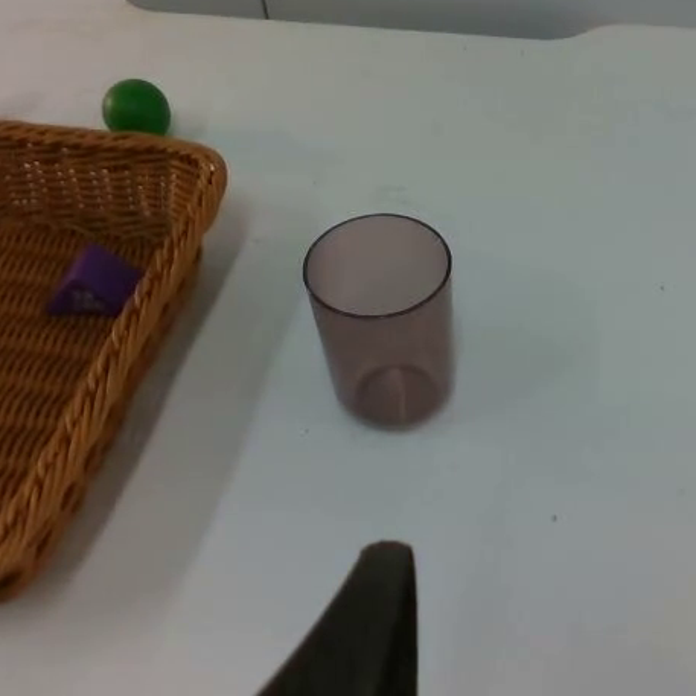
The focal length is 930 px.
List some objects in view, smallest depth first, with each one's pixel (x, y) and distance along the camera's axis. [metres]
translucent brown cup: [378, 287]; 0.475 m
purple block: [98, 282]; 0.518 m
green ball: [139, 105]; 0.631 m

